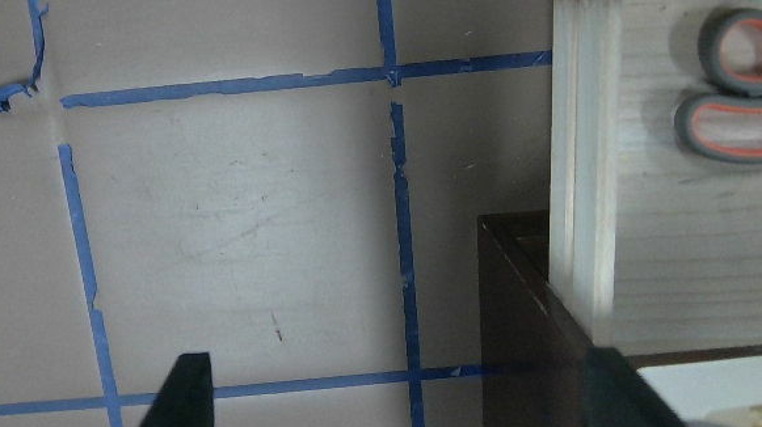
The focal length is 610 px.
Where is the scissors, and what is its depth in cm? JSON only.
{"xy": [719, 126], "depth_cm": 31.9}
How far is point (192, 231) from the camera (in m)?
0.455
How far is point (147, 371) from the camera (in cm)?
47.8
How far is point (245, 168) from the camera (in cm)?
44.5
